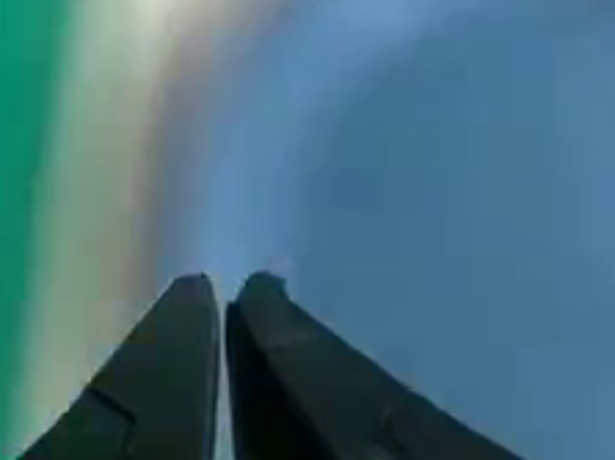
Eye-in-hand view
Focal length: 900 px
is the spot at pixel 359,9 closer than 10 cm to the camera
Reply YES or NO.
NO
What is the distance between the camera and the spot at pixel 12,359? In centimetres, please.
Somewhere near 21.4 cm.
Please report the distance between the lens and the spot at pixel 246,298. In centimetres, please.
9.9 cm, roughly.
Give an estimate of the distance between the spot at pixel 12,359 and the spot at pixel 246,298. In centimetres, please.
13.5 cm or so.
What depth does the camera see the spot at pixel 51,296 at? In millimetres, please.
222 mm, roughly.
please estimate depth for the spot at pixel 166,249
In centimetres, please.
It's about 21.1 cm away.
